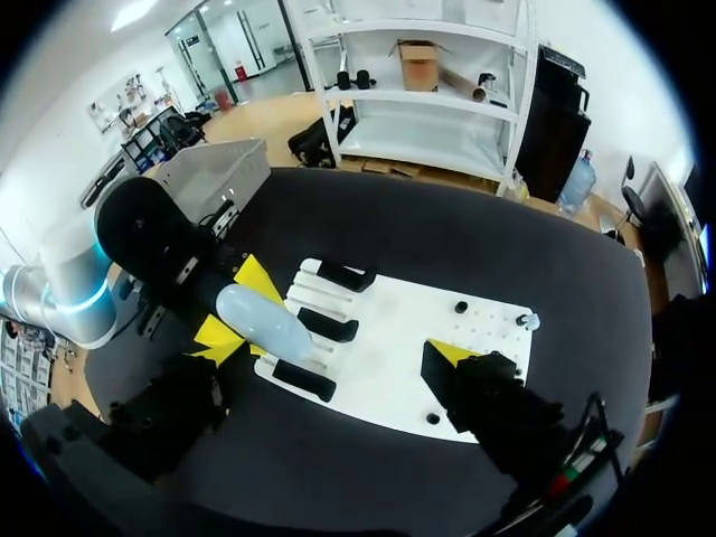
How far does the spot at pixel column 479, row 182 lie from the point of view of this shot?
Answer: Roughly 131.4 centimetres
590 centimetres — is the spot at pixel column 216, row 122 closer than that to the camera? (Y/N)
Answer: Y
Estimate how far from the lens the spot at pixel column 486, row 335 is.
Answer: Roughly 21.3 centimetres
